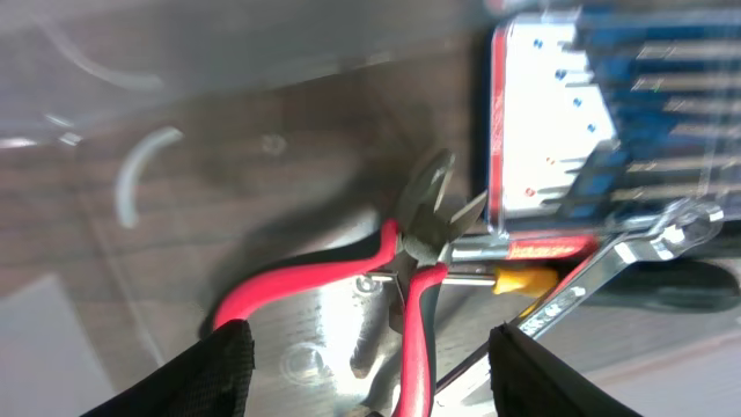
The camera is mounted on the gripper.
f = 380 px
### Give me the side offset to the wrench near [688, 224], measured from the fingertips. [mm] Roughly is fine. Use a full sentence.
I need to move sideways to line up with the wrench near [688, 224], and the move is 102 mm to the right.

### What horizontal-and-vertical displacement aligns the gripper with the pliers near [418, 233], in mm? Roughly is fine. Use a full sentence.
The horizontal and vertical correction to target the pliers near [418, 233] is 15 mm to the right and 14 mm up.

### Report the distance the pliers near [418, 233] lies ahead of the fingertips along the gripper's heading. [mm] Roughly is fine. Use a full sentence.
The pliers near [418, 233] lie ahead of the gripper tips, along the gripper axis, by 31 mm.

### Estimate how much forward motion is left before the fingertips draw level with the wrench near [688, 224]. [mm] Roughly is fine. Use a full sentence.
Measured along the approach axis, the fingertips are short of the wrench near [688, 224] by 34 mm.

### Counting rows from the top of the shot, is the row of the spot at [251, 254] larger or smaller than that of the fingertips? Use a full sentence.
The row number is smaller for the spot at [251, 254].

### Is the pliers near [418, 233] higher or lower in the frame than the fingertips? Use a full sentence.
In the frame, the pliers near [418, 233] appears higher than the fingertips.

